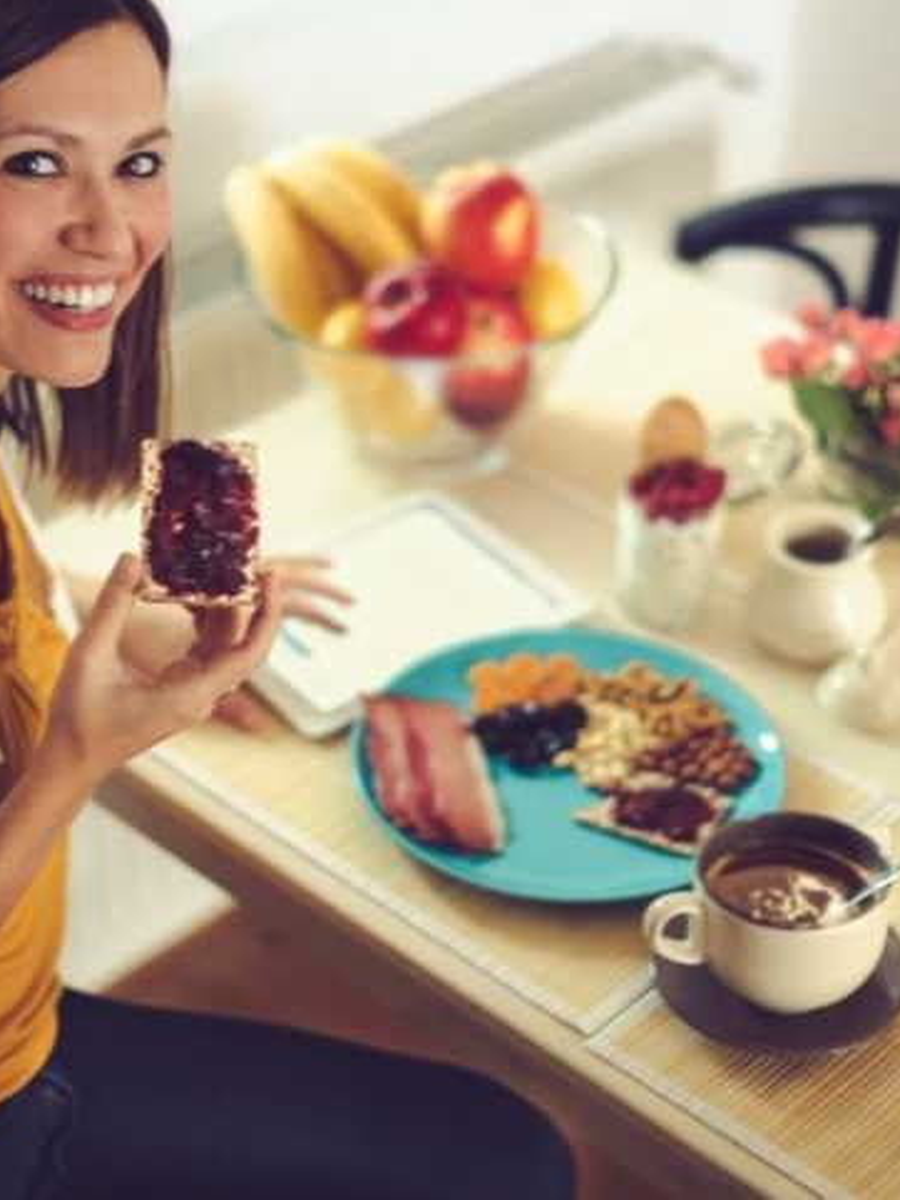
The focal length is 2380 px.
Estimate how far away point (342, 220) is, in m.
2.000
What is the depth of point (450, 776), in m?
1.656
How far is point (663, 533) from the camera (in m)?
1.812
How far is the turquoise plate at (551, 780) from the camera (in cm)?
164.6
